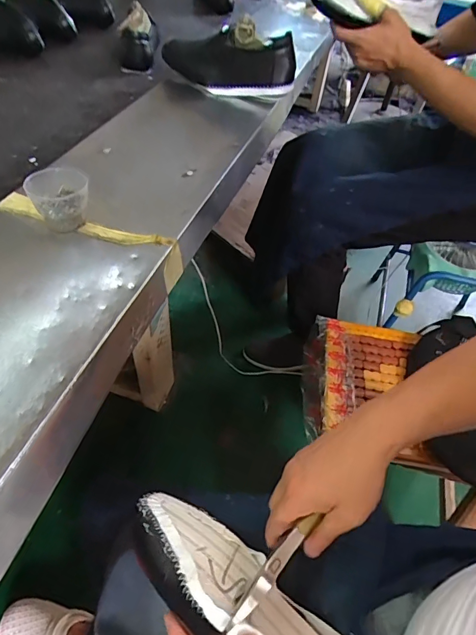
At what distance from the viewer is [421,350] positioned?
2.159 ft

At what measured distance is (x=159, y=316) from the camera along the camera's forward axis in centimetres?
81.7

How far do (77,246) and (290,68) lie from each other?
1.770 ft

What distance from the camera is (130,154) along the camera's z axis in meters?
0.57

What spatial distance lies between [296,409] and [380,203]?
56.3 centimetres

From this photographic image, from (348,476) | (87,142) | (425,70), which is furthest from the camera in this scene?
(425,70)

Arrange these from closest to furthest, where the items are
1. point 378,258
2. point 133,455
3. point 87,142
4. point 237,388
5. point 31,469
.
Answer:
point 31,469 → point 87,142 → point 133,455 → point 237,388 → point 378,258

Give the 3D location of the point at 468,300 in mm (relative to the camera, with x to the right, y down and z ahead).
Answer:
(730, -53, 1286)

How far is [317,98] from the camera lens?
2187 mm

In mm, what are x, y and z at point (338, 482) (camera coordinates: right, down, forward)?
(86, 142, 348)

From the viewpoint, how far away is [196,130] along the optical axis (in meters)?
0.64

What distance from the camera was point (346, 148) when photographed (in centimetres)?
84.9

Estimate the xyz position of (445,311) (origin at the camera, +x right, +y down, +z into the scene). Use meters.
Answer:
(0.648, -0.020, 1.266)

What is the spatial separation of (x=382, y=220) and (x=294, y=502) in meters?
0.61

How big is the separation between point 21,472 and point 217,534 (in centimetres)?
18.9

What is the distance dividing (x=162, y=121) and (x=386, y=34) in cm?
40.6

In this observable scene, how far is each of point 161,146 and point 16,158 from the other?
254 millimetres

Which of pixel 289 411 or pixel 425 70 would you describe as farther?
pixel 289 411

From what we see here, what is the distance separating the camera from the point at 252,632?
30.5cm

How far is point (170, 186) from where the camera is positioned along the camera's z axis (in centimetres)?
55.8

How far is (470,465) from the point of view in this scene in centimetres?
52.9

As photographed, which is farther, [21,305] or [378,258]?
[378,258]

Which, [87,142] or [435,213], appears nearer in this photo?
[87,142]
